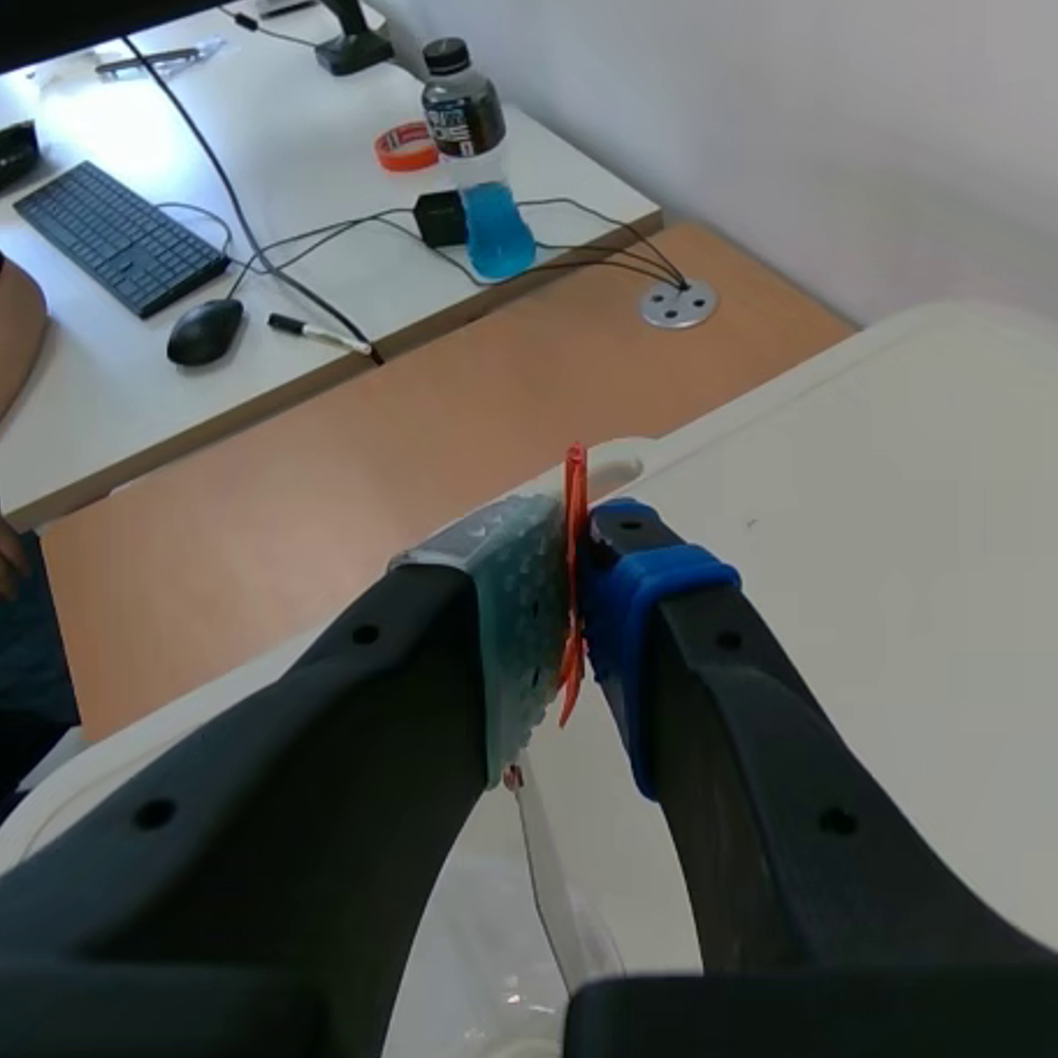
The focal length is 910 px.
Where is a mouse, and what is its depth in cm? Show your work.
Position in the image: (205, 335)
Edges: (167, 353), (241, 316)
Apparent size = √((241 - 167)² + (353 - 316)²) = 83 px
Real size ≈ 8.0 cm
Distance = focal length · real size / apparent size = 910 · 8.0 / 83 = 87.7 cm
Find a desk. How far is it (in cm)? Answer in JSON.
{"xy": [142, 425], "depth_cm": 84.5}
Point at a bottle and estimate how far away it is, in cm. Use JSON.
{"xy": [476, 156], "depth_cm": 85.5}
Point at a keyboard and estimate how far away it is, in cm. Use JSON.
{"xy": [128, 237], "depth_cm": 106.2}
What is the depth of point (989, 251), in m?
0.668
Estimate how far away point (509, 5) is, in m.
1.092
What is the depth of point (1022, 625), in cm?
36.7
